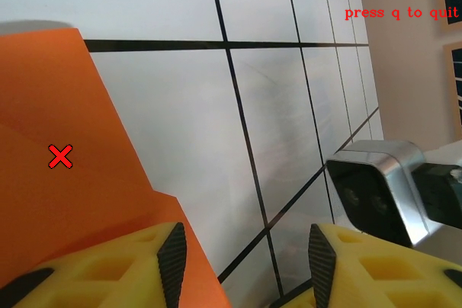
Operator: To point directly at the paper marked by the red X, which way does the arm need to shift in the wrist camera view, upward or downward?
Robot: Up.
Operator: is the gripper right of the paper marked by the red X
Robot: Yes.
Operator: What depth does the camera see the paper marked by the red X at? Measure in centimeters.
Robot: 7.7 centimetres.
